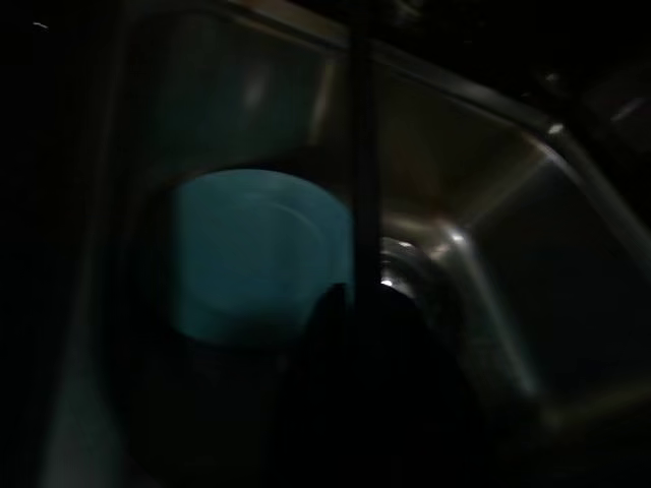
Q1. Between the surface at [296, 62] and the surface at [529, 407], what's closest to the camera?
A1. The surface at [296, 62]

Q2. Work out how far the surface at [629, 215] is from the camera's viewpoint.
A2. About 430 millimetres

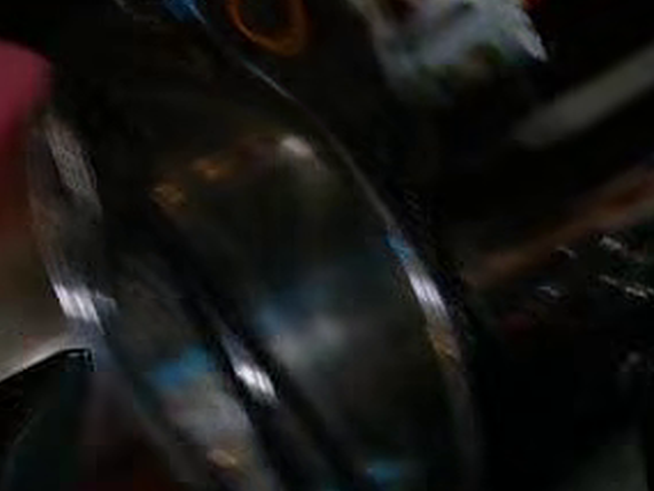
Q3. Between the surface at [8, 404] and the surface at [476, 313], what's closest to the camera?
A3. The surface at [8, 404]

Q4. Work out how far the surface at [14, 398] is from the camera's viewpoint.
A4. About 94 millimetres

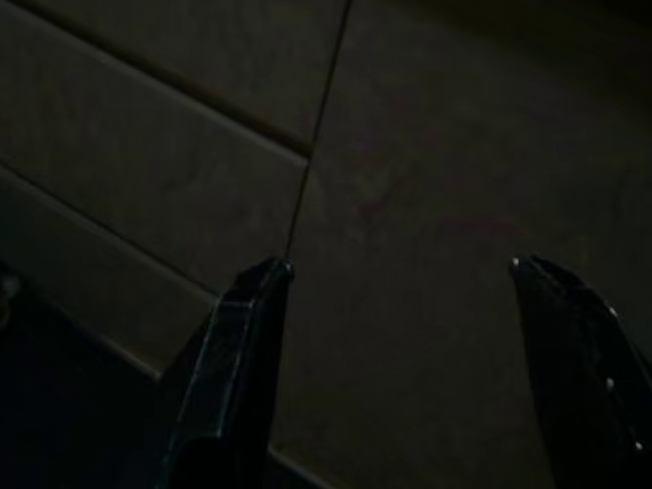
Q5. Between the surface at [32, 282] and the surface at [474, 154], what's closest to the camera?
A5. The surface at [474, 154]

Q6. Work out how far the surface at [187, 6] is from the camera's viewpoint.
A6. About 406 millimetres

